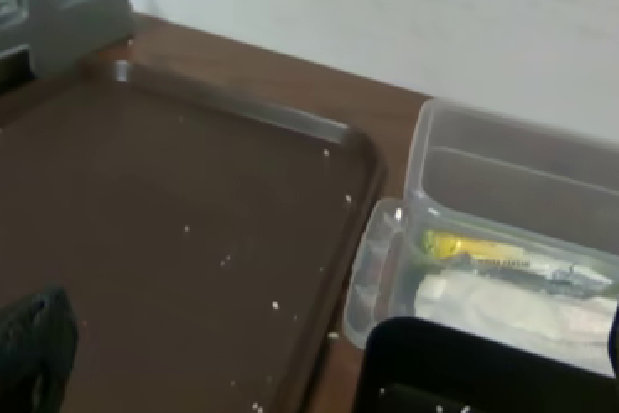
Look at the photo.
what sideways move puts the gripper in line with the brown tray located at column 148, row 190? Answer: The lateral move that lines the hand up with the brown tray located at column 148, row 190 is 5.2 inches left.
How far ahead of the fingertips is the brown tray located at column 148, row 190, measured along the gripper's pointing direction? Answer: The remaining forward travel before the fingers are even with the brown tray located at column 148, row 190 is 10.1 inches.
